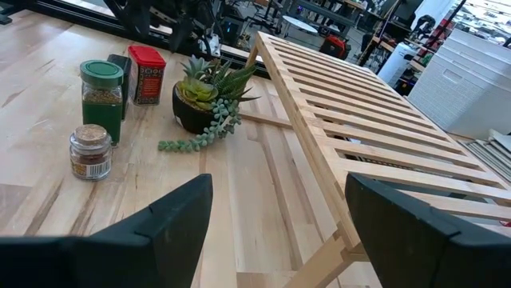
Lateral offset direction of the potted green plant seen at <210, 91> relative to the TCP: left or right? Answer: left
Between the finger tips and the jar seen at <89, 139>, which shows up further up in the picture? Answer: the jar seen at <89, 139>
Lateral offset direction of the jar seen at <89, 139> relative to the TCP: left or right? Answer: left
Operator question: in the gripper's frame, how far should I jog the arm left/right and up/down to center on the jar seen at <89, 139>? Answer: left by 0.186 m, then down by 0.037 m
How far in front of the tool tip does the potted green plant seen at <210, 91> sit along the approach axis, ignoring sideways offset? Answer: approximately 0.312 m
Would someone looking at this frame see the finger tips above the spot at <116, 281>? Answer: yes
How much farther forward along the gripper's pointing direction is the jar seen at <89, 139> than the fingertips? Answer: approximately 0.160 m
